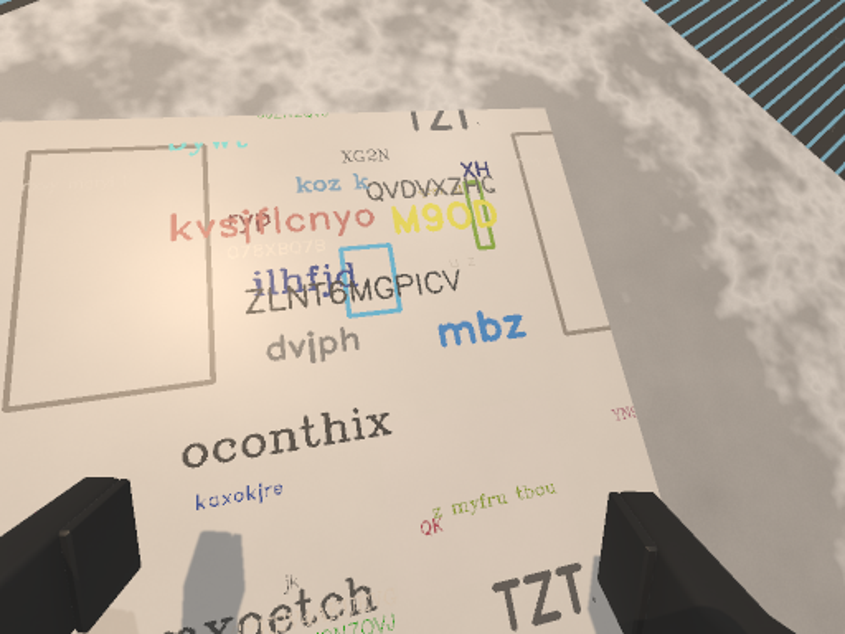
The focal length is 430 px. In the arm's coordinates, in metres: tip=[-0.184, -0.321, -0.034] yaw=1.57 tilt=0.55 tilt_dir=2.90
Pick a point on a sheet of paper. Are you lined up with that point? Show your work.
Sheet of paper: pixel (317, 369)
Where the gripper would land: (364, 506)
Gap right in the picture: about -0.018 m
Gap up in the picture: about 0.042 m
Picture right, in the arm's axes = (cos(yaw), sin(yaw)) = (cos(1.57), sin(1.57)) = (0.001, 1.000)
Picture up, in the arm's axes = (-sin(yaw), cos(yaw)) = (-1.000, 0.001)
Move = gap right * picture right + gap up * picture up = -0.018 * (0.001, 1.000) + 0.042 * (-1.000, 0.001) = (-0.042, -0.018) m
Goal = tip + move = (-0.184, -0.321) + (-0.042, -0.018) = (-0.226, -0.339) m
Length of the move = sqrt((-0.042)^2 + (-0.018)^2) = 0.046 m
Lined up (within 0.02 m)? 0.046 >= 0.02, so no
